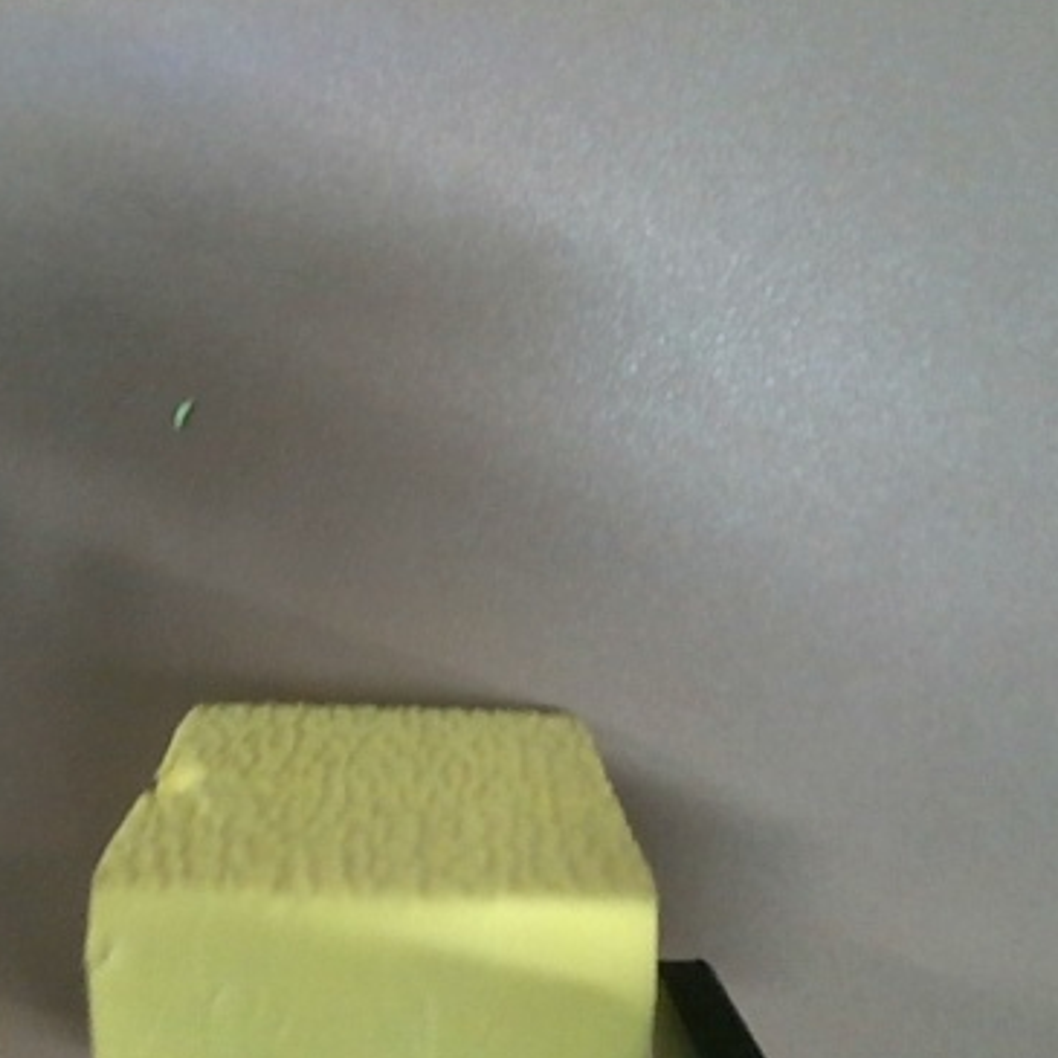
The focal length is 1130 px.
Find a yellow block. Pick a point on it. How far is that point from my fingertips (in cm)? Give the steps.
Where the fingertips would meet: pixel (324, 978), depth: about 16.4 cm
Yellow block: pixel (375, 920), depth: about 11.1 cm
Ahead = object depth - fingertip depth = 11.1 - 16.4 = -5.3 cm
Right of the fingertips: about 0.8 cm
Down from the fingertips: about -2.5 cm
Straight-line distance = sqrt(ahead^2 + right^2 + down^2) = sqrt((-5.3)^2 + 0.8^2 + (-2.5)^2) = 5.9 cm
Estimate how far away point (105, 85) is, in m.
0.15
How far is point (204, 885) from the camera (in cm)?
11.3
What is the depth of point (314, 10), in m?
0.14
